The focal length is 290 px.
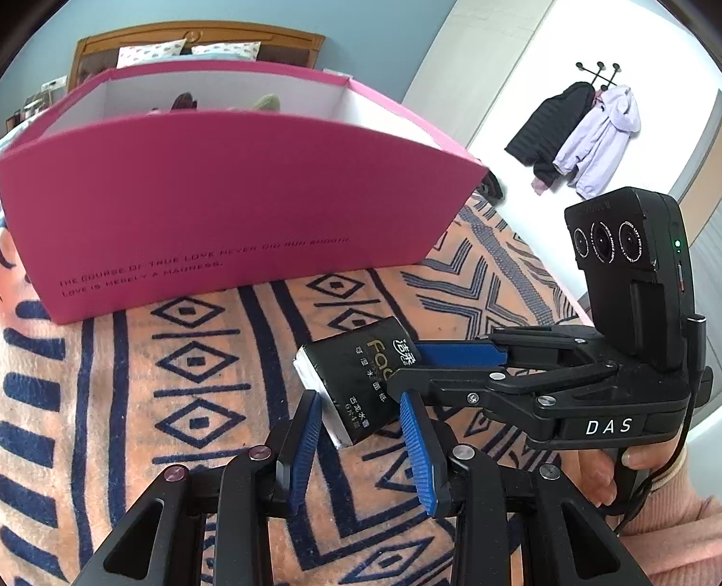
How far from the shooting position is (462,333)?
0.719 feet

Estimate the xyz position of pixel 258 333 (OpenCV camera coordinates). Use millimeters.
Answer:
(-57, 22, 153)

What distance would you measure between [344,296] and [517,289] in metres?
0.23

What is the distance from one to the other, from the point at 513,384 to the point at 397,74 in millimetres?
2559

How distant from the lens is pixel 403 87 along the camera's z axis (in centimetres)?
198.6

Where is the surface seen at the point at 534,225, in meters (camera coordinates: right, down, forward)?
(0.940, -0.391, 1.372)

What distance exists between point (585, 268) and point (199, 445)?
226mm

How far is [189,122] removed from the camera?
3.20 inches

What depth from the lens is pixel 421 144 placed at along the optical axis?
147 mm

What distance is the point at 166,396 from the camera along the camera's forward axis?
4.30 inches

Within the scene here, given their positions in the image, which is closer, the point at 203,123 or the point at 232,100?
the point at 203,123

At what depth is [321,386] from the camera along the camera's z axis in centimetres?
11.6

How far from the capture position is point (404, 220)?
19.7 centimetres

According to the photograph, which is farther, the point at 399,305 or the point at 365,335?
the point at 399,305

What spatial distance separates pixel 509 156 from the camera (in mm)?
1434

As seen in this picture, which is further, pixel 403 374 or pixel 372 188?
pixel 372 188

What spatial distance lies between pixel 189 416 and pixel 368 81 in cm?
247.0

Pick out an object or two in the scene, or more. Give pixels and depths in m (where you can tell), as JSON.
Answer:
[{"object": "patterned blanket", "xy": [180, 416], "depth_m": 0.106}, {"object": "wooden headboard", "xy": [199, 41]}, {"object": "open pink box", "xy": [218, 217], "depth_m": 0.123}, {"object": "black tissue pack", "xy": [361, 369], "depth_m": 0.129}]
